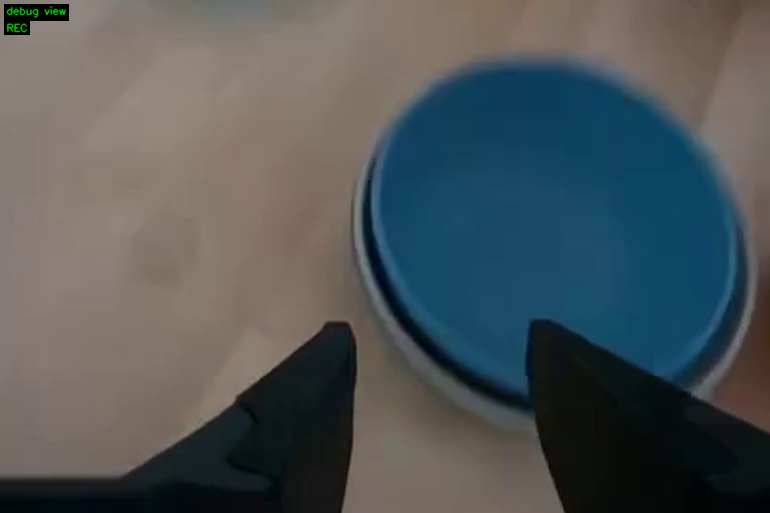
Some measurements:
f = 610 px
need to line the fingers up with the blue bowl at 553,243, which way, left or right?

Right.

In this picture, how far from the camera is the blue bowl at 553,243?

30.2cm.

